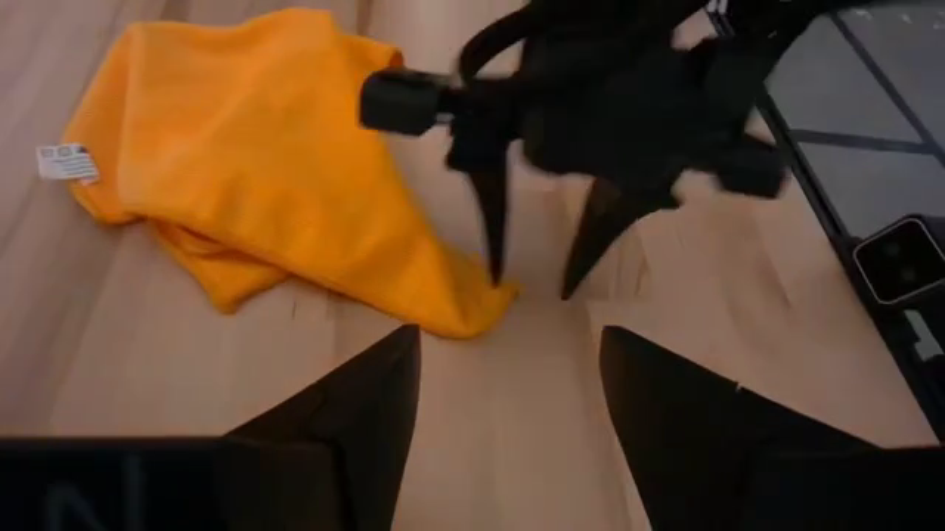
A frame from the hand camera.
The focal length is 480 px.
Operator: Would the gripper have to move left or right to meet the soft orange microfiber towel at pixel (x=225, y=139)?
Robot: Should be left.
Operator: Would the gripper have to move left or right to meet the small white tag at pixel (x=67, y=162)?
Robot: Should be left.
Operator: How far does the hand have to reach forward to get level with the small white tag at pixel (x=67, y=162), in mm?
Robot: 148 mm in the pointing direction.
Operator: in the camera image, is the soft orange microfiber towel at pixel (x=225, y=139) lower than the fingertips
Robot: No.
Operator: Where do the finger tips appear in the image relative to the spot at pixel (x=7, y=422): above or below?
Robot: In the image, the finger tips are above the spot at pixel (x=7, y=422).
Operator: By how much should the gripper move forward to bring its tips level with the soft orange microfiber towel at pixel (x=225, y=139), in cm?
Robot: Looks like 16.1 cm.
